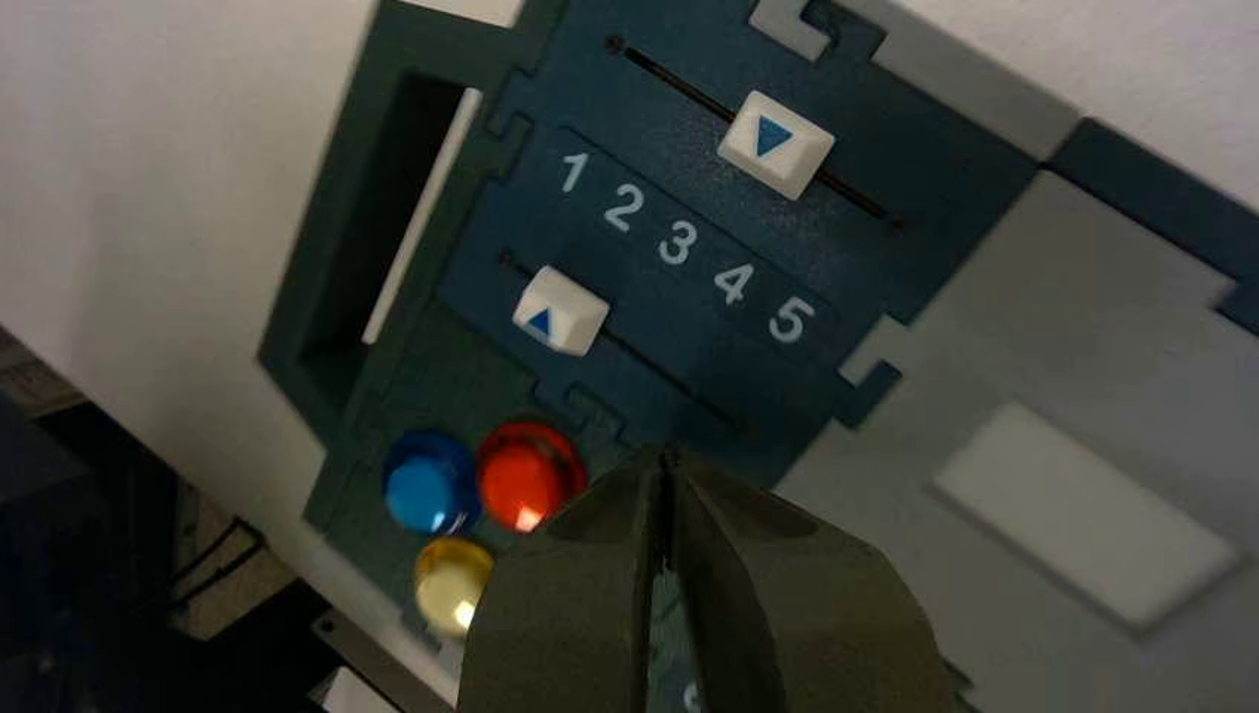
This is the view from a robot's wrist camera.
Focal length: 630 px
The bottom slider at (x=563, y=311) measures 21mm across.
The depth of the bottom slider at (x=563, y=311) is 142mm.
